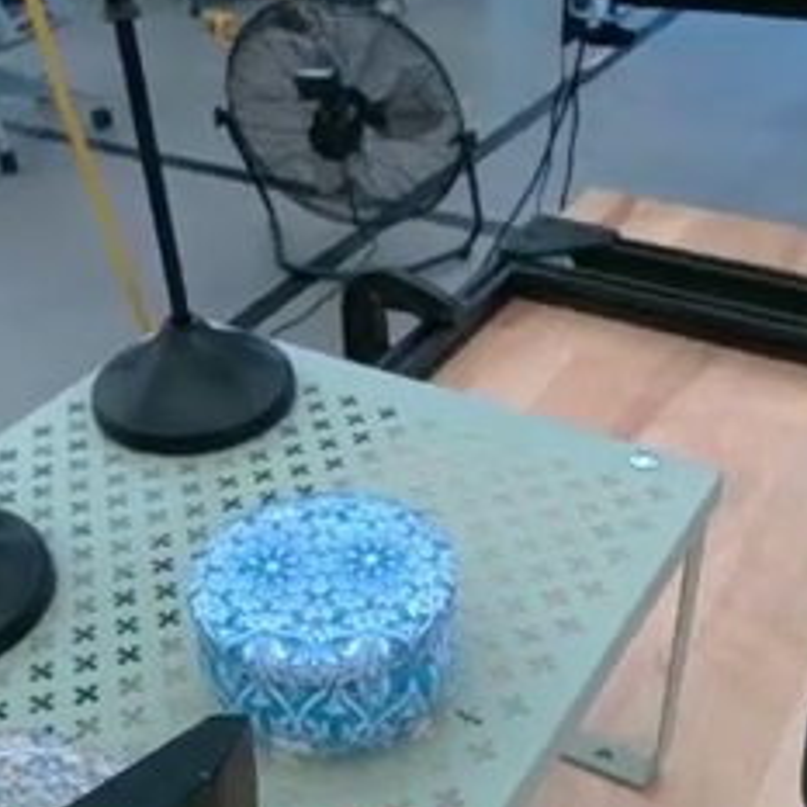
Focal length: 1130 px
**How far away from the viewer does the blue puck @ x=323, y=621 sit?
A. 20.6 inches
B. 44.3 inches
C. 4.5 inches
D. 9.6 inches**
D. 9.6 inches

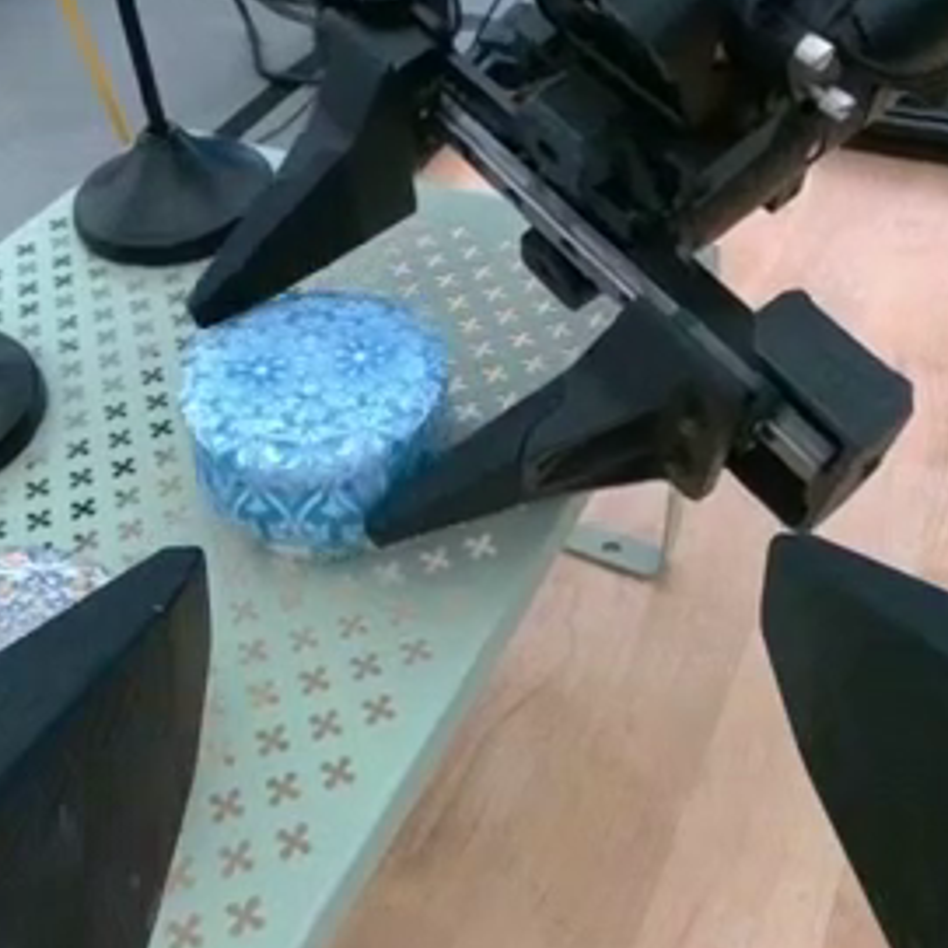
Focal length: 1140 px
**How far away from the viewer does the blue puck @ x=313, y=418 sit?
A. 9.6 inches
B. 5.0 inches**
A. 9.6 inches

